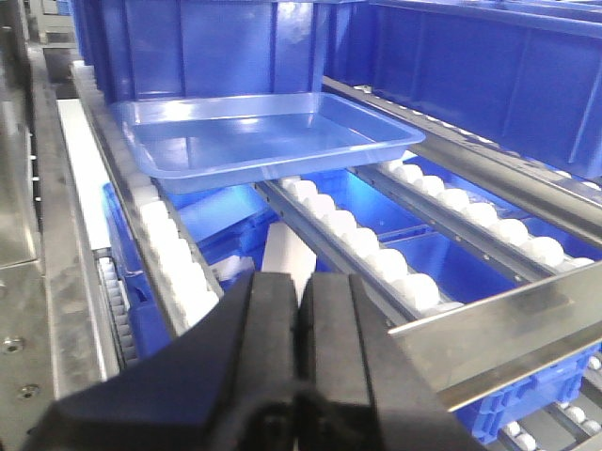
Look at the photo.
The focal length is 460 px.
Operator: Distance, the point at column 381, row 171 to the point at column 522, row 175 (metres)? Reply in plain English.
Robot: Straight-line distance, the point at column 381, row 171 to the point at column 522, row 175: 0.153 m.
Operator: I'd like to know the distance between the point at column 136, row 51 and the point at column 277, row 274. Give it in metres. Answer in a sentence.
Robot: The vector from the point at column 136, row 51 to the point at column 277, row 274 has a length of 0.572 m.
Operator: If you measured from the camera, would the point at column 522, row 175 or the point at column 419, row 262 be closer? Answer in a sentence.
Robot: Of the point at column 522, row 175 and the point at column 419, row 262, the lower depth value goes to the point at column 522, row 175.
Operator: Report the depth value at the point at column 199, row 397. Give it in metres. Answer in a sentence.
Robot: The z-distance from the camera to the point at column 199, row 397 is 0.063 m.
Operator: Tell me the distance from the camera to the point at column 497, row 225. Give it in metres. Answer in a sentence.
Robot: The depth at the point at column 497, row 225 is 0.451 m.
